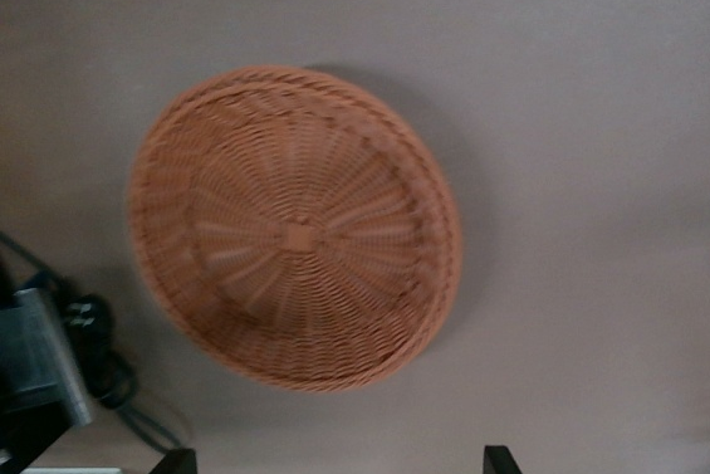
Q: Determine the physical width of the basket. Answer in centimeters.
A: 28.7
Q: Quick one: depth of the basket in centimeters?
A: 44.5
